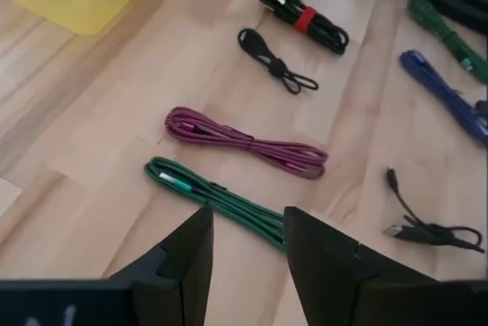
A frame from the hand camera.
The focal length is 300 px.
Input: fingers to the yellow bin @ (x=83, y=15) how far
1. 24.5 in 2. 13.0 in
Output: 2
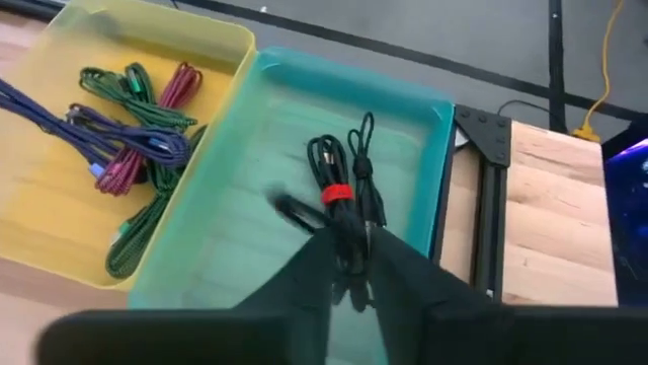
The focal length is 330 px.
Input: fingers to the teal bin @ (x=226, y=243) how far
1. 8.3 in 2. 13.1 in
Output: 1
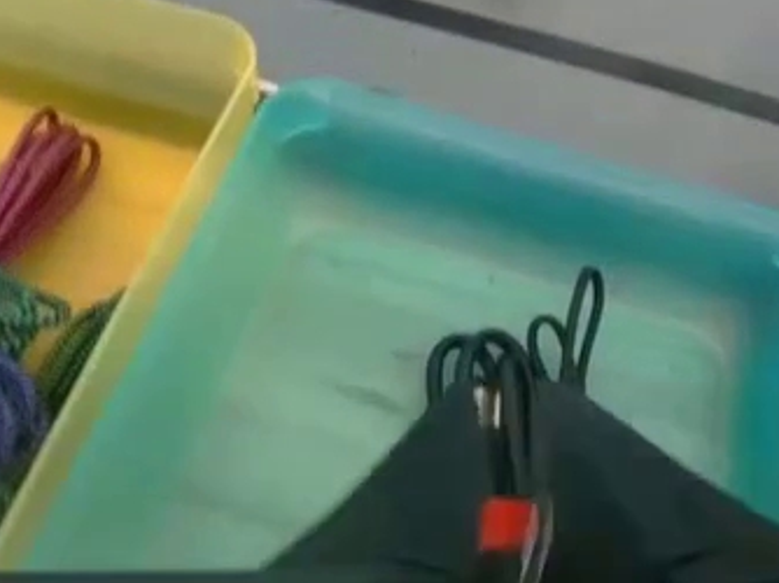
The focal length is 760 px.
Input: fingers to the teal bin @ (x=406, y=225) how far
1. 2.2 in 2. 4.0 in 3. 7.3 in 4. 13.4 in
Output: 3
